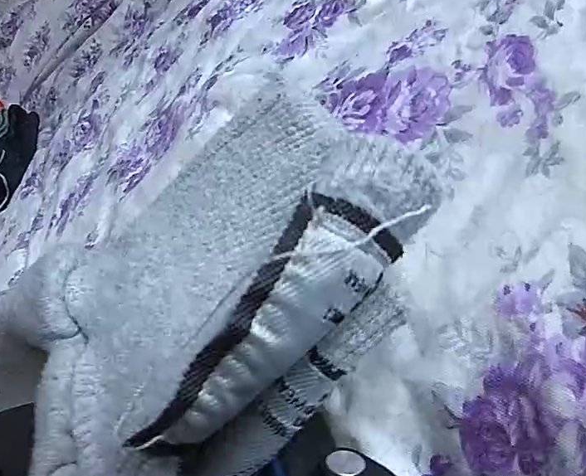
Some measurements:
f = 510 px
- the depth at the point at (458, 384) in centimetres?
- 9 cm
- the depth at the point at (451, 210) in centimetres?
- 11 cm
- the depth at the point at (451, 347) in centimetres?
- 9 cm
- the depth at the point at (98, 420) in centimetres?
- 7 cm
- the depth at the point at (243, 395) in centimetres?
- 7 cm
- the depth at the point at (407, 25) in centimetres?
- 16 cm
- How far back from the lens is the point at (286, 429) in centimetres?
- 8 cm
